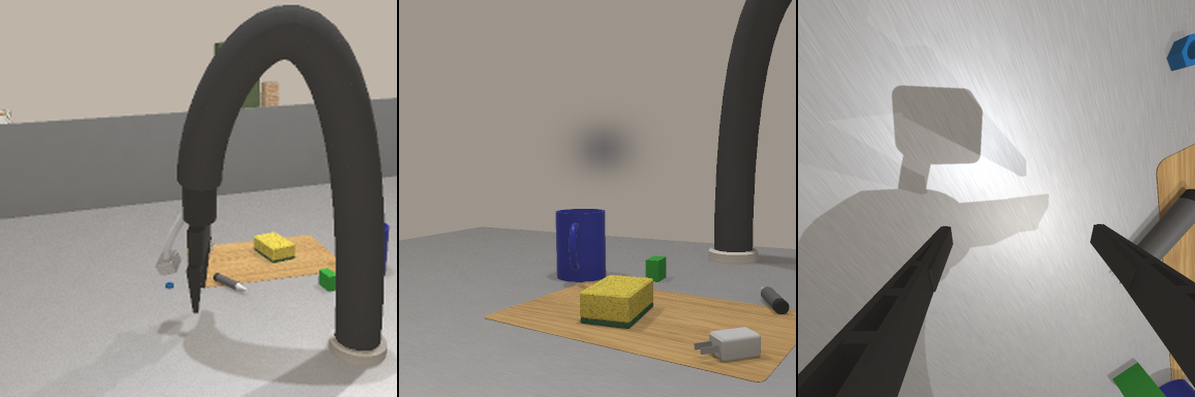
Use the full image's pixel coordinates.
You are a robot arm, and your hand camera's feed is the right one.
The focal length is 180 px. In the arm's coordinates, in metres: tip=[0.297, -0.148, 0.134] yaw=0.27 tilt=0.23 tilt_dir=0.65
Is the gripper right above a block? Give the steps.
Block: at (1137, 383)
Where the gripper would land: (1001, 204)
Offset right in the picture ≈ 0.156 m
Offset up in the picture ≈ -0.230 m
Picture right, in the arm's axes = (cos(yaw), sin(yaw)) = (cos(0.27), sin(0.27)) = (0.964, 0.267)
Picture up, in the arm's axes = (-sin(yaw), cos(yaw)) = (-0.267, 0.964)
Move = offset right * picture right + offset up * picture up = 0.156 * (0.964, 0.267) + (-0.230) * (-0.267, 0.964) = (0.212, -0.180) m
Goal = tip + move = (0.297, -0.148) + (0.212, -0.180) = (0.509, -0.328) m
Distance to move = sqrt(0.212^2 + (-0.180)^2) = 0.278 m
Lined up (within 0.02 m)? 0.278 >= 0.02, so no
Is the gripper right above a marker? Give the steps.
Marker: at (1171, 226)
Where the gripper would land: (1001, 204)
Offset right in the picture ≈ 0.134 m
Offset up in the picture ≈ -0.026 m
Picture right, in the arm's axes = (cos(yaw), sin(yaw)) = (cos(0.27), sin(0.27)) = (0.964, 0.267)
Picture up, in the arm's axes = (-sin(yaw), cos(yaw)) = (-0.267, 0.964)
Move = offset right * picture right + offset up * picture up = 0.134 * (0.964, 0.267) + (-0.026) * (-0.267, 0.964) = (0.136, 0.011) m
Goal = tip + move = (0.297, -0.148) + (0.136, 0.011) = (0.433, -0.137) m
Distance to move = sqrt(0.136^2 + 0.011^2) = 0.136 m
Lined up (within 0.02 m)? 0.136 >= 0.02, so no
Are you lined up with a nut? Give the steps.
Nut: at (1180, 53)
Where the gripper would land: (1001, 204)
Offset right in the picture ≈ 0.110 m
Offset up in the picture ≈ 0.089 m
Picture right, in the arm's axes = (cos(yaw), sin(yaw)) = (cos(0.27), sin(0.27)) = (0.964, 0.267)
Picture up, in the arm's axes = (-sin(yaw), cos(yaw)) = (-0.267, 0.964)
Move = offset right * picture right + offset up * picture up = 0.110 * (0.964, 0.267) + 0.089 * (-0.267, 0.964) = (0.082, 0.115) m
Goal = tip + move = (0.297, -0.148) + (0.082, 0.115) = (0.379, -0.033) m
Distance to move = sqrt(0.082^2 + 0.115^2) = 0.141 m
Lined up (within 0.02 m)? 0.141 >= 0.02, so no
